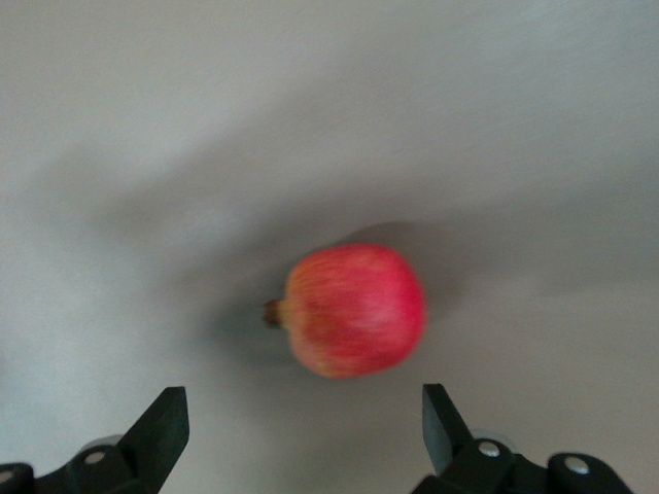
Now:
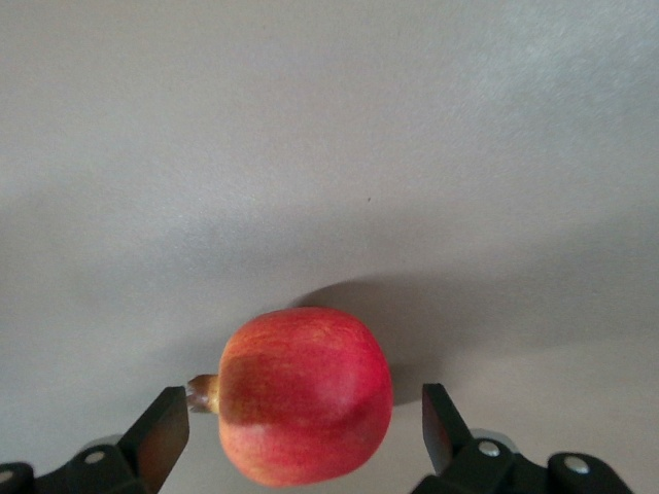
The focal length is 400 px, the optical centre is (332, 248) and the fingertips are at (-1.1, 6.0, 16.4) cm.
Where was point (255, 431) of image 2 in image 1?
[318, 334]
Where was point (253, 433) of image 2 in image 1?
[316, 336]
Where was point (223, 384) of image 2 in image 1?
[290, 303]
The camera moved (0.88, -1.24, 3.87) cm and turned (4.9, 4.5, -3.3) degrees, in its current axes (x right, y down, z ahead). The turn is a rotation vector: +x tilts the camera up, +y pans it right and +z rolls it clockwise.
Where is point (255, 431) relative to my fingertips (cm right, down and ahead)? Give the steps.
In image 1: (318, 334)
Lens distortion: small
Without the rotation = (318, 334) rotated by (-4.9, -4.5, 3.3) degrees = (280, 369)
Parallax in y = 369 − 431 = -62 px
Pixels from centre = 369 − 248 = 121 px
Depth = (focal length × move down − pixels from centre × move ahead) / parallax = (400 × (-1.24) − 121 × 3.87) / (-62) = (-496 − 468.27) / (-62) = -964.27 / (-62) = 15.6 cm
Right of the camera = (x − centre x) × depth / focal length = (255 − 332) × 15.6 / 400 = -3.0 cm
Down from the camera = (y − centre y) × depth / focal length = (431 − 248) × 15.6 / 400 = 7.1 cm
Offset = (right, down, depth) − fingertips = (-3.0, 7.1, 15.6) − (-1.1, 6.0, 16.4) = (-1.9, 1.1, -0.8) cm
Would closing now pinch that exact spot? maybe
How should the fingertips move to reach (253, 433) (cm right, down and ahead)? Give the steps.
In image 1: (316, 336)
Lens distortion: small
Without the rotation = (316, 336) rotated by (-4.9, -4.5, 3.3) degrees = (277, 371)
Parallax in y = 371 − 433 = -62 px
Pixels from centre = 371 − 248 = 123 px
Depth = (focal length × move down − pixels from centre × move ahead) / parallax = (400 × (-1.24) − 123 × 3.87) / (-62) = (-496 − 476.01) / (-62) = -972.01 / (-62) = 15.7 cm
Right of the camera = (x − centre x) × depth / focal length = (253 − 332) × 15.7 / 400 = -3.1 cm
Down from the camera = (y − centre y) × depth / focal length = (433 − 248) × 15.7 / 400 = 7.3 cm
Offset = (right, down, depth) − fingertips = (-3.1, 7.3, 15.7) − (-1.1, 6.0, 16.4) = (-2.0, 1.3, -0.7) cm
Would closing now pinch that exact spot? maybe
